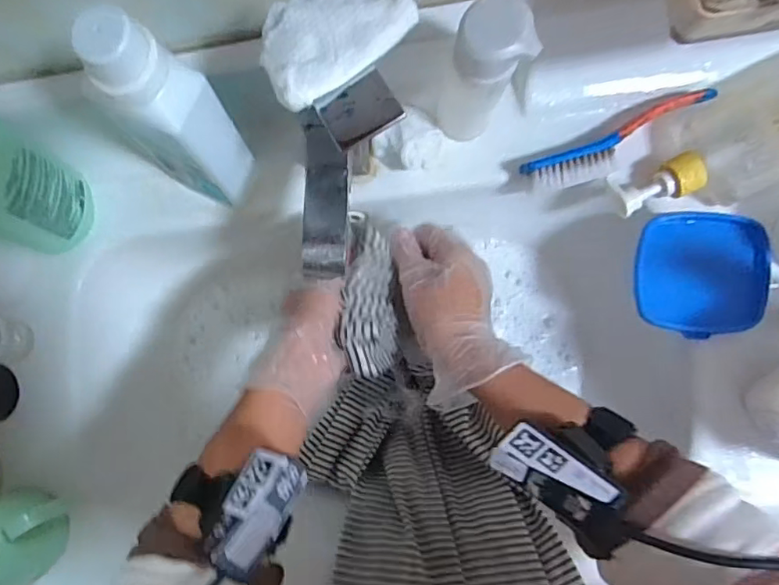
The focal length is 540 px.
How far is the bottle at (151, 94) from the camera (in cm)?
37.4
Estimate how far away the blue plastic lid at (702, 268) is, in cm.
43.6
